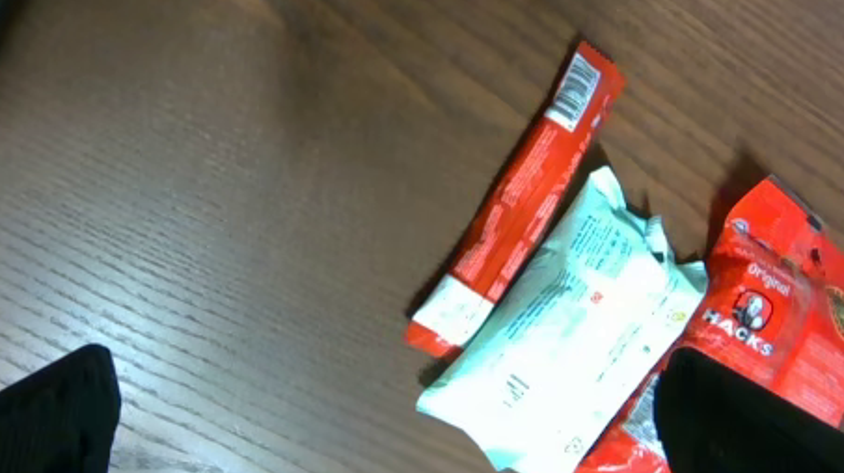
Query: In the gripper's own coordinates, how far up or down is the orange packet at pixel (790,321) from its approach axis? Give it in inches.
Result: 4.3 in down.
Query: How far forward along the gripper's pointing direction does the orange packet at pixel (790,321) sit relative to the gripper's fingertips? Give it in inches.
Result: Roughly 5.6 in.
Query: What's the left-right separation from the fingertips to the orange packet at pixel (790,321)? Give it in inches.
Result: 7.3 in right.
